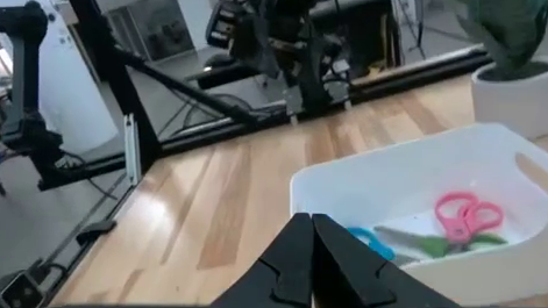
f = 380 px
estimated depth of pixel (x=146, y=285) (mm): 413
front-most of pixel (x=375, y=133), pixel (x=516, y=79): pixel (x=516, y=79)
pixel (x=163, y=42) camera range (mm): 4680
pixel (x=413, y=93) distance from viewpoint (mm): 709
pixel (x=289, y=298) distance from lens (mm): 60
